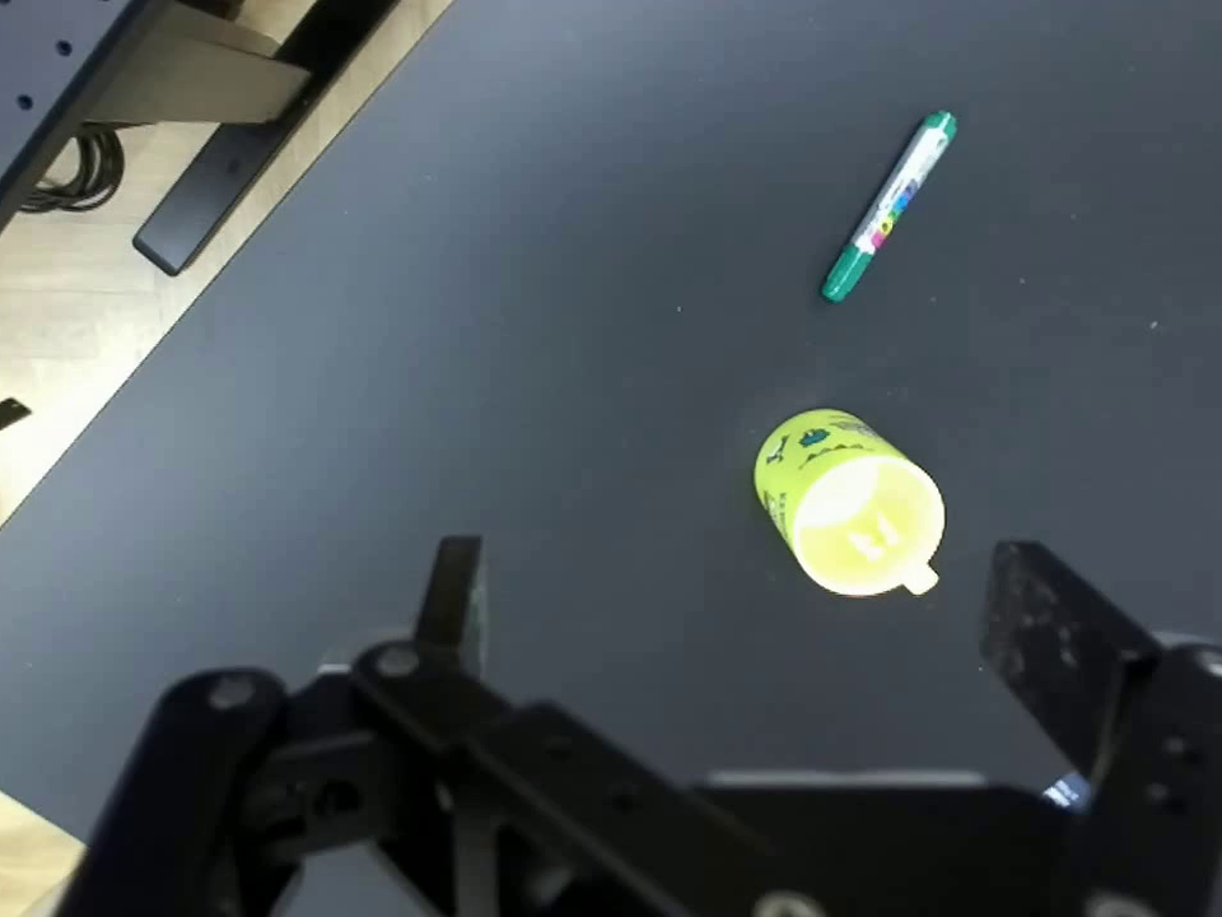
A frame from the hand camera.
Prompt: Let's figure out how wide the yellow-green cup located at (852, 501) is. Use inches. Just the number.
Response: 3.4

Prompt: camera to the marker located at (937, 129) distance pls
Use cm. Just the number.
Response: 53.4

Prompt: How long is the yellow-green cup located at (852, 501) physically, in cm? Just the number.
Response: 13.4

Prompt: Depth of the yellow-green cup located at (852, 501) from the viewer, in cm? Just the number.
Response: 60.1

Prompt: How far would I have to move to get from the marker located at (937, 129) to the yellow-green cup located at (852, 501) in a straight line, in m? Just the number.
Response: 0.227

